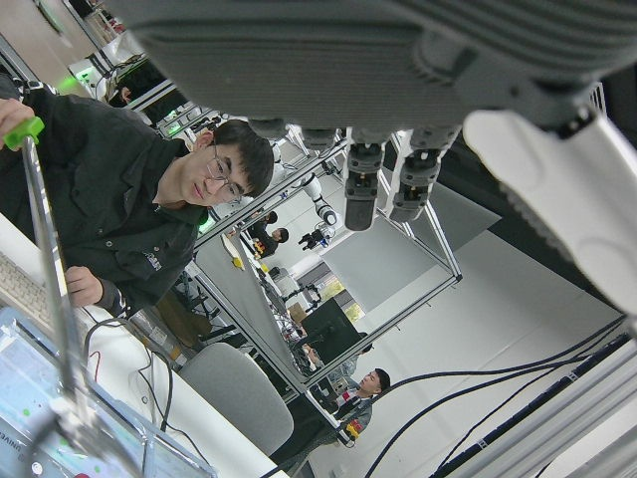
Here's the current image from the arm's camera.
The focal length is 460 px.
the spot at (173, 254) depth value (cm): 125
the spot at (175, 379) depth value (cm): 117
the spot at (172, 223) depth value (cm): 121
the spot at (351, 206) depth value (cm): 24
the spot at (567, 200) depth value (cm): 9
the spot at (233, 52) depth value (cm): 8
